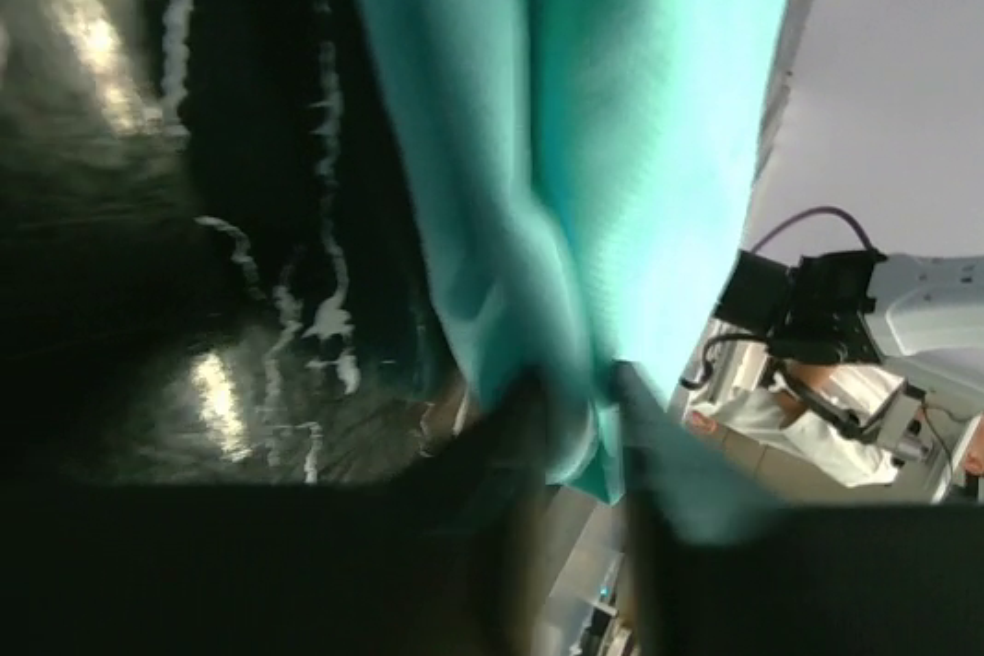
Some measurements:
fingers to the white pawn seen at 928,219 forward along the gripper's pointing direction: Can't see any white pawn
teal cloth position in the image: 590,72
